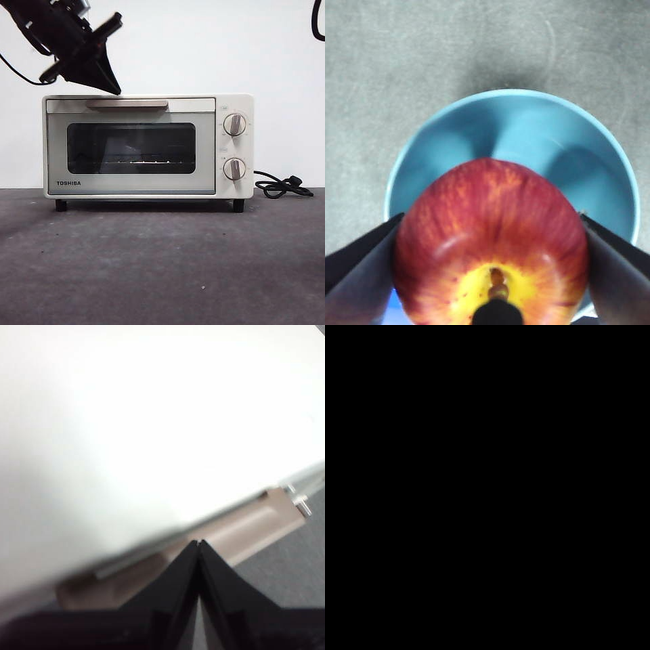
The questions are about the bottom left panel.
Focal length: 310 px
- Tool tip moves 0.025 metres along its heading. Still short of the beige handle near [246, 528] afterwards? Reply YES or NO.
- YES
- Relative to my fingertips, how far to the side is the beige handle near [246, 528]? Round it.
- Right: 0.03 metres
